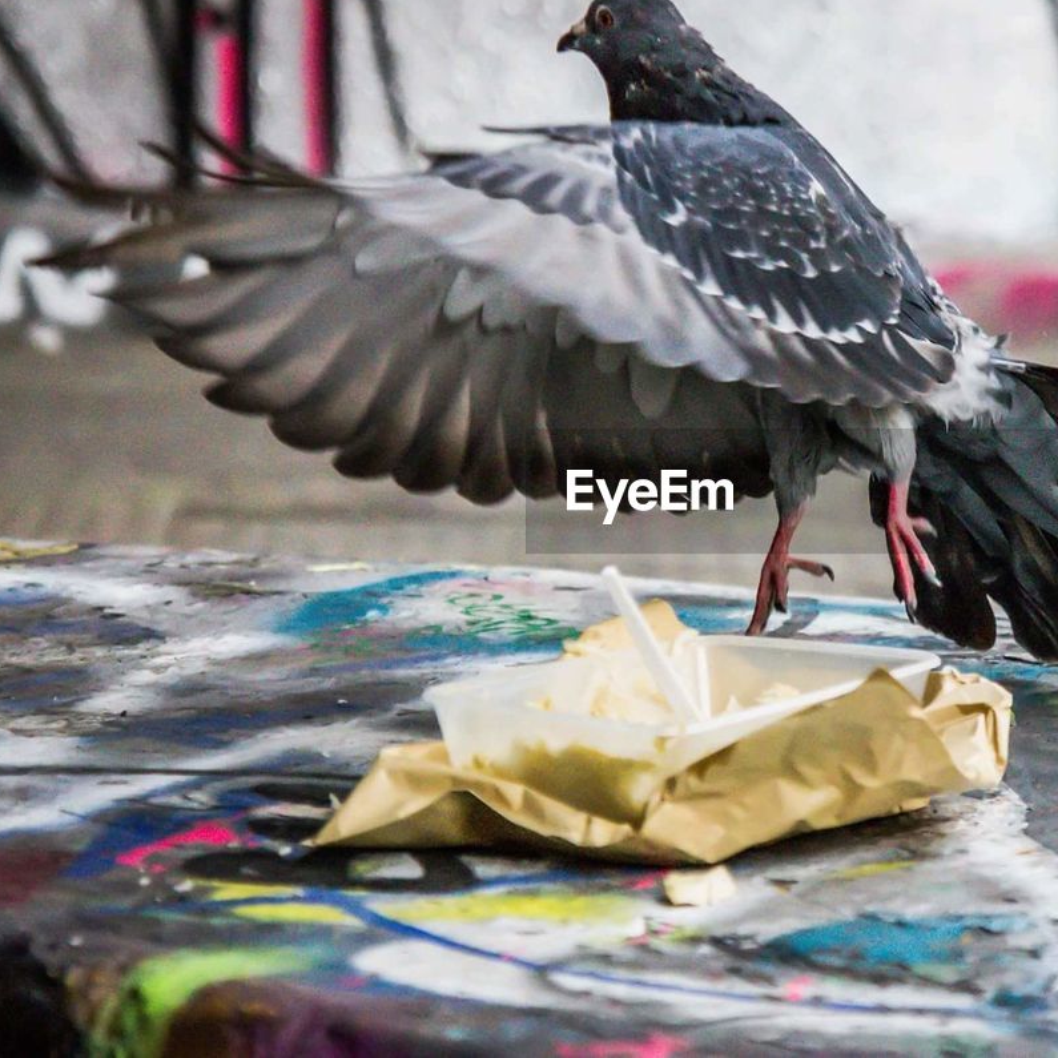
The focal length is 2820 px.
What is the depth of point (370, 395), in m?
1.140
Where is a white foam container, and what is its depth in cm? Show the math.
Pixel: (655, 747)
Opposite edges: (441, 731), (937, 664)
Apparent span = sqrt((937 - 441)^2 + (731 - 664)^2) = 501 px
Physical span: about 17.0 cm
Distance = focal length * physical span / apparent span = 2820 * 17.0 / 501 = 95.7 cm
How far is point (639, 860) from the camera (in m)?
0.938
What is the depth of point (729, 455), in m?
1.204
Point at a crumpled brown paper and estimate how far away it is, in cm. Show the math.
Pixel: (717, 787)
Opposite edges: (318, 839), (1004, 741)
Apparent span = sqrt((1004 - 318)^2 + (839 - 741)^2) = 693 px
Physical span: about 23.2 cm
Distance = focal length * physical span / apparent span = 2820 * 23.2 / 693 = 94.4 cm
